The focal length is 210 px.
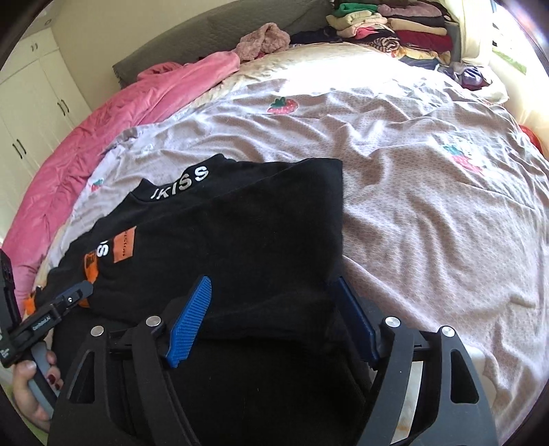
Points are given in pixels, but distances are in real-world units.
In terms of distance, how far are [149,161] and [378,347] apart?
445 mm

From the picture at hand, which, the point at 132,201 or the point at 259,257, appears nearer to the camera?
the point at 259,257

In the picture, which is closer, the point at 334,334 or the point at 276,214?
the point at 334,334

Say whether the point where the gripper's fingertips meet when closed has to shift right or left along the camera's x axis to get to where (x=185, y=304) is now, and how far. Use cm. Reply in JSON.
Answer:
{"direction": "left", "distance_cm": 4.1}

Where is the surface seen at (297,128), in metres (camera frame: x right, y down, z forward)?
(0.035, -0.139, 0.277)

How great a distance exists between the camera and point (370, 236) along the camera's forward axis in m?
0.15

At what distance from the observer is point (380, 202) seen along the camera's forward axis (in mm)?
169

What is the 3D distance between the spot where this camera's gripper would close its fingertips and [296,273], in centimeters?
1.9

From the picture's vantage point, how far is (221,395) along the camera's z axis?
102 millimetres

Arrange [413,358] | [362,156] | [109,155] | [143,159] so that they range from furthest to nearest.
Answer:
[109,155] → [143,159] → [362,156] → [413,358]

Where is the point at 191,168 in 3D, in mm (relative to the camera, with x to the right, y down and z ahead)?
(-103, -73, 247)

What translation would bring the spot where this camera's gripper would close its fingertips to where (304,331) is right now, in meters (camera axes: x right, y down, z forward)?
(0.017, 0.025, -0.020)

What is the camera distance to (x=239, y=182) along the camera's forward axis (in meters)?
0.22

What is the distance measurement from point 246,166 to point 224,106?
24.8cm

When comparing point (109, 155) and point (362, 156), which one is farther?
point (109, 155)

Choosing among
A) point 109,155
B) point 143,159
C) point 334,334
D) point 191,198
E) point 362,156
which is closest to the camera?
point 334,334

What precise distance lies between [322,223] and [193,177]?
0.17 meters

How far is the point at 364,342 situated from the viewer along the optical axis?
69 mm

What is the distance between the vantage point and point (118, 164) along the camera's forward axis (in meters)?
0.43

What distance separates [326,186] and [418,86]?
1.295 feet

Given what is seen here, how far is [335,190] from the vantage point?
0.17 meters

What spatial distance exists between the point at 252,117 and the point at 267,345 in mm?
344

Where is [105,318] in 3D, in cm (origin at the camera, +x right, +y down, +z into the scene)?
(-18.5, 10.3, 16.1)

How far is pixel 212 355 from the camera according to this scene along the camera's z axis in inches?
4.80

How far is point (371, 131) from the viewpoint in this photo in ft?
0.75

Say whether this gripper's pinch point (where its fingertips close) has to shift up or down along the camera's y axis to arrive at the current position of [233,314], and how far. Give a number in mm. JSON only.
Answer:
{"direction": "down", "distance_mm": 23}
